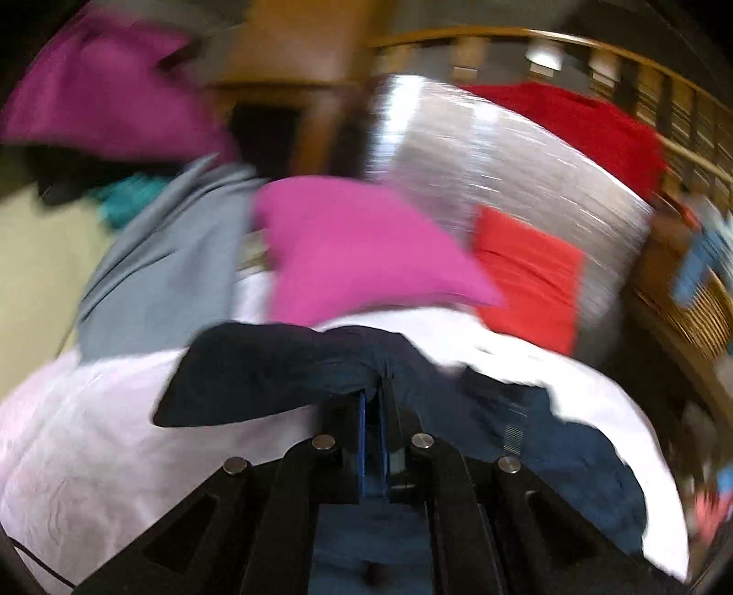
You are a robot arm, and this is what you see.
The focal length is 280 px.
please estimate depth for the spot at (355, 183)
(Unit: inches)
Maybe 18.5 inches.

Tell me how far into the scene the spot at (544, 321) sits, measured from the camera. (Unit: inches)
It's roughly 25.2 inches from the lens.

Compute the depth of the spot at (274, 331) in camera coordinates. (Unit: inches)
I'd estimate 6.6 inches.

Could you check which is nearer to the camera, the spot at (474, 247) or the spot at (254, 144)?
The spot at (254, 144) is in front.

Which is the more distant of the spot at (580, 233) and the spot at (268, 373)?
I'd go with the spot at (580, 233).

